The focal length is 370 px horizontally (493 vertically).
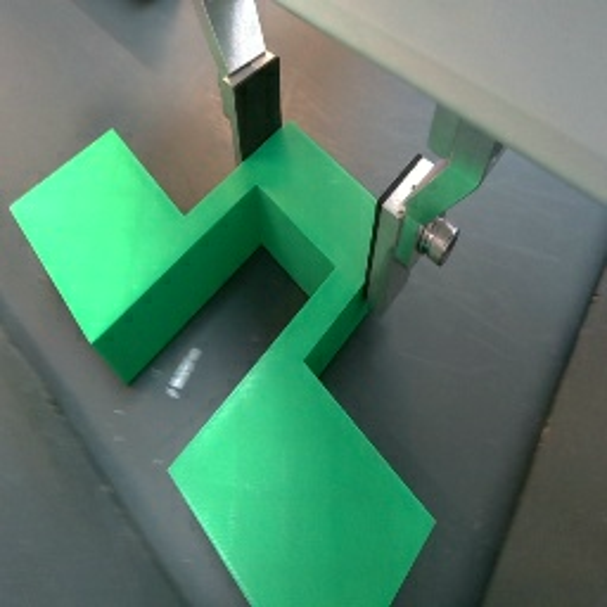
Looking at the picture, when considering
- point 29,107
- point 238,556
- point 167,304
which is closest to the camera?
point 238,556

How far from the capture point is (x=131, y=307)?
0.450 feet

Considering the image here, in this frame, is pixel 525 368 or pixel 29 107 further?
pixel 29 107

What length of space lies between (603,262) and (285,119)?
163 mm

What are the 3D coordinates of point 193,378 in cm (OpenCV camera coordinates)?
(-4.1, 2.2, 14.7)

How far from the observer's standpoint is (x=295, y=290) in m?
0.162

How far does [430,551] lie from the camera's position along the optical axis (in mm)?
126

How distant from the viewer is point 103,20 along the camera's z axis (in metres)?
0.231

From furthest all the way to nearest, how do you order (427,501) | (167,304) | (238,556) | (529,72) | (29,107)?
1. (29,107)
2. (167,304)
3. (427,501)
4. (238,556)
5. (529,72)

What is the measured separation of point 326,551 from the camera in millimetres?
106

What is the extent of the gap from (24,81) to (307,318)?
202mm

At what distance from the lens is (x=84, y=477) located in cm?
12.2

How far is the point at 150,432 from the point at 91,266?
53mm

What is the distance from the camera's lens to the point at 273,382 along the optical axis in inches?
4.92

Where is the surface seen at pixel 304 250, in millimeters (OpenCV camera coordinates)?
(3, -17, 154)

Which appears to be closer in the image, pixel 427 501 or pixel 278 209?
pixel 427 501

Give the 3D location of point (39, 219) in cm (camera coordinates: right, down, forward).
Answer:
(-10.6, -2.6, 15.0)

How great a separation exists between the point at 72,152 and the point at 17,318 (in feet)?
0.238

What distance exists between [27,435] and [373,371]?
12.4 cm

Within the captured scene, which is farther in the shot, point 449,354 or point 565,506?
point 449,354

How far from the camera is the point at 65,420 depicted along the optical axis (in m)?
0.135

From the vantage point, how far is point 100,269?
5.58 inches

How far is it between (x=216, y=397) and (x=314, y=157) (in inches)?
3.44
